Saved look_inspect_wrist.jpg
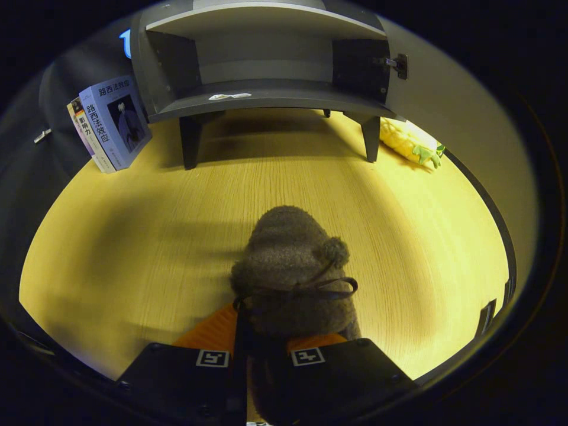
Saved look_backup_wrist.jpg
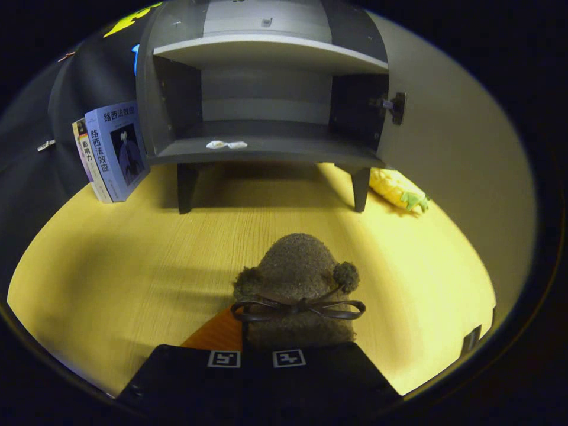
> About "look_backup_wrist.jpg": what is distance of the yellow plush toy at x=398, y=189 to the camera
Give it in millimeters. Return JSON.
{"estimate_mm": 153}
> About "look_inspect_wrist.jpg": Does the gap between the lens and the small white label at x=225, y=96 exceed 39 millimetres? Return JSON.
{"estimate": true}
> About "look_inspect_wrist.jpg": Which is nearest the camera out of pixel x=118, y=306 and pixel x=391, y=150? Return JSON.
{"estimate": "pixel x=118, y=306"}
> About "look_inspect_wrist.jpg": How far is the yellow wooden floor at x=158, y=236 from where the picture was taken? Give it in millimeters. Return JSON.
{"estimate_mm": 89}
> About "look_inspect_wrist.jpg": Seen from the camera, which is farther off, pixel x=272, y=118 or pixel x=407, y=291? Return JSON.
{"estimate": "pixel x=272, y=118"}
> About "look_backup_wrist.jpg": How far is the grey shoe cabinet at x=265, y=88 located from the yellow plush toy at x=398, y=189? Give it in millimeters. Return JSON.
{"estimate_mm": 183}
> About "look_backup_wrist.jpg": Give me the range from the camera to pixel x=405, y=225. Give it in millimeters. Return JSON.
{"estimate_mm": 152}
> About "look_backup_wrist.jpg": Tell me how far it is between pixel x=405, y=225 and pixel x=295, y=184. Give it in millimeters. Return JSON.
{"estimate_mm": 113}
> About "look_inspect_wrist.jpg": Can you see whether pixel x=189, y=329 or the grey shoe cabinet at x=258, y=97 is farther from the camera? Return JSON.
{"estimate": "grey shoe cabinet at x=258, y=97"}
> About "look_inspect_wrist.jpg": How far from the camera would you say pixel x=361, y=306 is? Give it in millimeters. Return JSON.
{"estimate_mm": 75}
